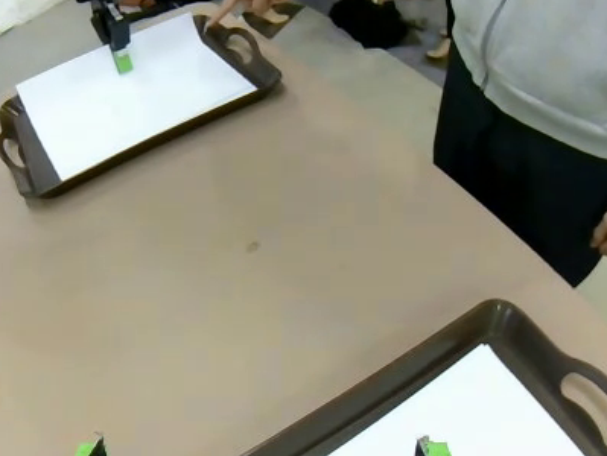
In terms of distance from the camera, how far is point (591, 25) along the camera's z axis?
18.87 inches

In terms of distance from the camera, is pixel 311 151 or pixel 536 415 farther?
pixel 311 151

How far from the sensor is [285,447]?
42.0cm

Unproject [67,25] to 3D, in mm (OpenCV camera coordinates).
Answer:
(-1414, -1289, 3016)

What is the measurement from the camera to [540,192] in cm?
68.5

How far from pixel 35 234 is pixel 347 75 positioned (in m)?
1.912

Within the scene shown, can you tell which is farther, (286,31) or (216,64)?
(286,31)

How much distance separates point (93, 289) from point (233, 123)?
0.969 ft

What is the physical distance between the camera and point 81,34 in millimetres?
2892

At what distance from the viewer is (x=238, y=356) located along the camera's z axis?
1.636 feet

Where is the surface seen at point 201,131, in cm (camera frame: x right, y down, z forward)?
(-13.5, -13.2, 72.4)

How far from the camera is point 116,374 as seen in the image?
1.623 feet

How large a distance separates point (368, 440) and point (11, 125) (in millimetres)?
710

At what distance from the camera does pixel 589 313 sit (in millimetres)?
497

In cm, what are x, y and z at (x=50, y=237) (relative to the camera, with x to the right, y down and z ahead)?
(-30.8, 0.7, 62.4)

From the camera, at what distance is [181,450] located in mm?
441

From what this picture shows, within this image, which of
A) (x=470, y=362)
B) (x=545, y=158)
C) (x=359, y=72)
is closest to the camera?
(x=470, y=362)

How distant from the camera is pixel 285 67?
811 millimetres

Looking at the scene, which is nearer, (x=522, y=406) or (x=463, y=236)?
(x=522, y=406)

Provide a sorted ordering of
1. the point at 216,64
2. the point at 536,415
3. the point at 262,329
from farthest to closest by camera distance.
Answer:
1. the point at 216,64
2. the point at 262,329
3. the point at 536,415

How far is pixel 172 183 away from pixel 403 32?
214.0 cm

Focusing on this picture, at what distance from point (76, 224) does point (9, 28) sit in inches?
133.80

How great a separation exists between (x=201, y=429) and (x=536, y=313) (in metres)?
0.337
